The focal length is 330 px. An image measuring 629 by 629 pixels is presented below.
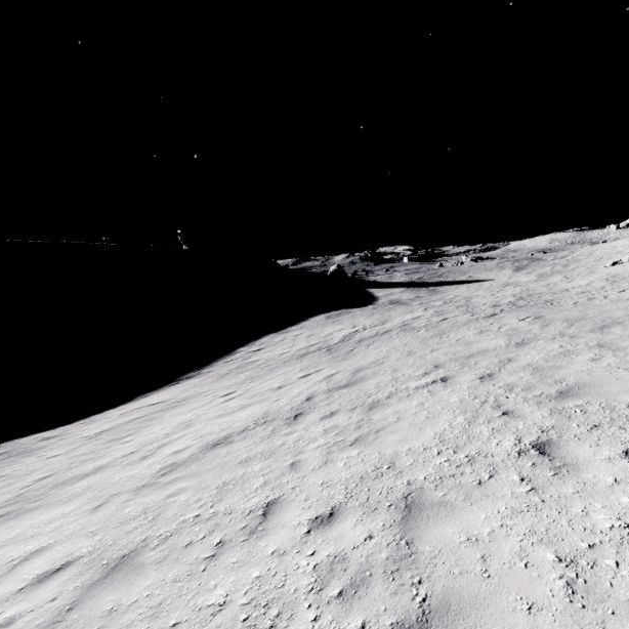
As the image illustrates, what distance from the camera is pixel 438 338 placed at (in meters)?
14.2

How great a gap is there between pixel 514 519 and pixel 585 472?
127 cm

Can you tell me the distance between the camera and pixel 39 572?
491 cm

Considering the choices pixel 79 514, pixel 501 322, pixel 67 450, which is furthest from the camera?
pixel 501 322

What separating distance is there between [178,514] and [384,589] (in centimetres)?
393

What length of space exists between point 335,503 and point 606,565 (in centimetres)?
302

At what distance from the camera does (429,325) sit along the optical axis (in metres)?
18.0

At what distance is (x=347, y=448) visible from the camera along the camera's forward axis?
650 cm

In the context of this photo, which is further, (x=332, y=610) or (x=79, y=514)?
(x=79, y=514)

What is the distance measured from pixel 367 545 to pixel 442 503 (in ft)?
3.67

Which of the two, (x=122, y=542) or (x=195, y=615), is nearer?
(x=195, y=615)

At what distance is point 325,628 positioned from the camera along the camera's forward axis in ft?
9.58

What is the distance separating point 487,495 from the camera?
13.4 ft

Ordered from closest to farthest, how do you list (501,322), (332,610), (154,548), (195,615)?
(332,610) → (195,615) → (154,548) → (501,322)

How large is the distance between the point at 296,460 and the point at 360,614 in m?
3.70

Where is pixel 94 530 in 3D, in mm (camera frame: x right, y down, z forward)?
(-3870, 3814, 5771)

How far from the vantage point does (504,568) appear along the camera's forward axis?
10.0 ft

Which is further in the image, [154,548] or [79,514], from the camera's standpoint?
[79,514]

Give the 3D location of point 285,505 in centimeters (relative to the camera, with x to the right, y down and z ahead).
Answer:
(-45, 298, 507)

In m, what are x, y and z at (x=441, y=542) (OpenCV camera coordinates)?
(1.39, 2.51, 3.56)

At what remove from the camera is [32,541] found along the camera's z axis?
5.95 meters

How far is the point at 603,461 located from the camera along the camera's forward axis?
417 centimetres

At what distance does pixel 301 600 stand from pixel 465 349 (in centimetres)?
987
